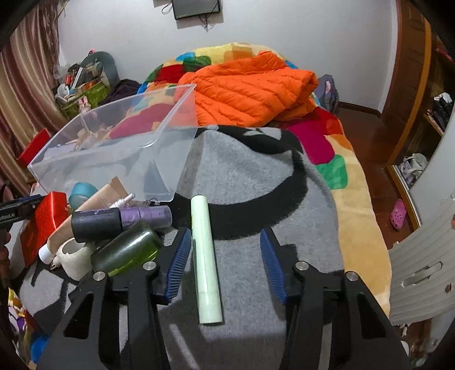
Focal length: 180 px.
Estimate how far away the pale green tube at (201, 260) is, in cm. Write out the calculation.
Actual size ≈ 1.6 cm
Endpoints: (193, 262), (216, 259)
Size in pixels = √((216 - 193)² + (262 - 259)²) = 23 px
Depth = focal length · actual size / size in pixels = 180 · 1.6 / 23 = 12.5 cm
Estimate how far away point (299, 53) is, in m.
1.176
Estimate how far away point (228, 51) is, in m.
0.651
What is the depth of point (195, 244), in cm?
12.8
